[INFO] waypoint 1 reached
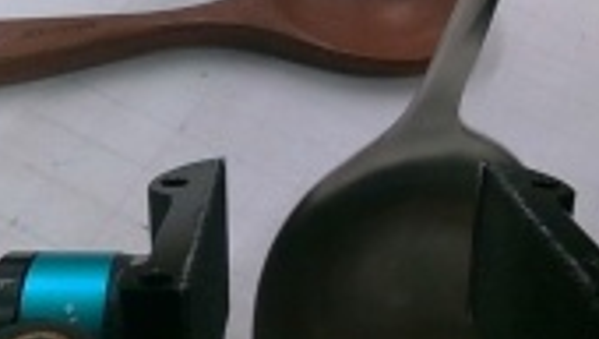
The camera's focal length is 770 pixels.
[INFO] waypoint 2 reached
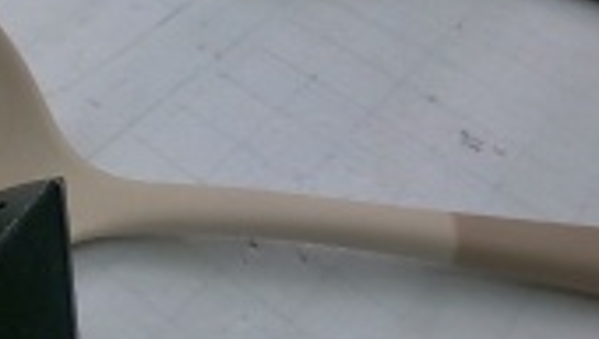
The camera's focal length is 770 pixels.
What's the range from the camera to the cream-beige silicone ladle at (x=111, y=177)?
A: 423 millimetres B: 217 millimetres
B
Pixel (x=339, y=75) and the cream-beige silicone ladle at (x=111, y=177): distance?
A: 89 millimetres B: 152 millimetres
A
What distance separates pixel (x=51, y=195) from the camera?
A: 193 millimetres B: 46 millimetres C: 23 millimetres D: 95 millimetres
D
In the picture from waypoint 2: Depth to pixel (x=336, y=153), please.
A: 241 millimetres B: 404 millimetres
A
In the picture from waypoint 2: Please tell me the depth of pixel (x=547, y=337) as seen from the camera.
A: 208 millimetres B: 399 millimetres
A
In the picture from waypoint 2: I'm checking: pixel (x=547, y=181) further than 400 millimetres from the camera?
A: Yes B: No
B
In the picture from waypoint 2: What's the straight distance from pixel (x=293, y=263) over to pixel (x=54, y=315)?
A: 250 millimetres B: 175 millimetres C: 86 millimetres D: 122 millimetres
D
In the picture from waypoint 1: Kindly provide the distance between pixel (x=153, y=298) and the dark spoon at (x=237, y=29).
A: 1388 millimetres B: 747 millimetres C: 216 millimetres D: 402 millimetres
C
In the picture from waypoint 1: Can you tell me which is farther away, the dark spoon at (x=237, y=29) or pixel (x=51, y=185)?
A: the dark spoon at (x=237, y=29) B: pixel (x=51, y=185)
A
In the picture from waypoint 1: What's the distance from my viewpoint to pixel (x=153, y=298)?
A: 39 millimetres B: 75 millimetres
B
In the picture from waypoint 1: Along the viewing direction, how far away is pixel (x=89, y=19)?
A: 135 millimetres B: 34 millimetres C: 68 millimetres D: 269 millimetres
D
